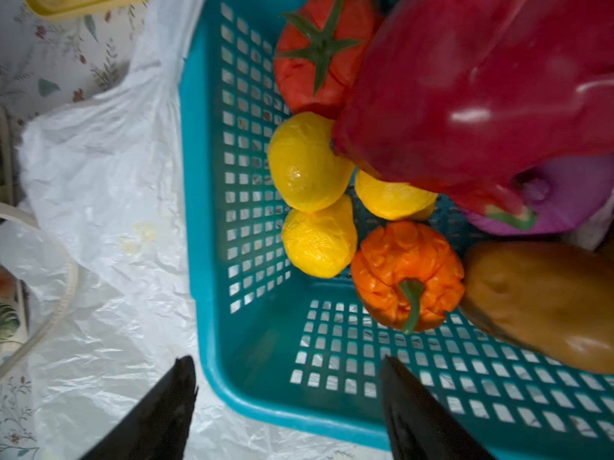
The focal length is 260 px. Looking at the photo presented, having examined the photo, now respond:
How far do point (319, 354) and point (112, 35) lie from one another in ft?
1.113

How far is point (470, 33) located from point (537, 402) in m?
0.167

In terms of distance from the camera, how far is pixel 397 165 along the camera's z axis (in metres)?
0.110

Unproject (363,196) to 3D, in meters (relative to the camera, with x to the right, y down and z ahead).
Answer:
(0.039, -0.023, 0.183)

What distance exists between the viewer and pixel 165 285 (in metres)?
0.185

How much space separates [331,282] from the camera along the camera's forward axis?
233mm

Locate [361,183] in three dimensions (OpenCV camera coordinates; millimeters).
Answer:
(37, -30, 181)

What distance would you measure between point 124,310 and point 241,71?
0.242 meters

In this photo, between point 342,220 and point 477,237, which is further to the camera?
point 477,237

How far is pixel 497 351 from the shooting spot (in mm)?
172

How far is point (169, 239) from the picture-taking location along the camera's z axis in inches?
6.52

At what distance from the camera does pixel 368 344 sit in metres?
0.179

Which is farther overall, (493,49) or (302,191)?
(302,191)

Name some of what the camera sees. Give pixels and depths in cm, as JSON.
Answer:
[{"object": "orange pepper", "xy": [405, 270], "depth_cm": 16.2}, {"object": "white plastic bag", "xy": [102, 179], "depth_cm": 15.3}, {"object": "turquoise basket", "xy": [206, 239], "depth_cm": 13.7}, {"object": "pink-red dragon fruit", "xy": [473, 111], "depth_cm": 8.5}, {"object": "tomato", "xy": [314, 67], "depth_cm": 15.3}, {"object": "potato", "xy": [565, 307], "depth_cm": 13.6}]

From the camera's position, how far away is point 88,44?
25.0cm

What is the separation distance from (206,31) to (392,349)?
204 millimetres

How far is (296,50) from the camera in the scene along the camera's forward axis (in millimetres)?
154

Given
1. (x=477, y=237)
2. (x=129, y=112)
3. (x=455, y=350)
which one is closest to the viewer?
(x=129, y=112)
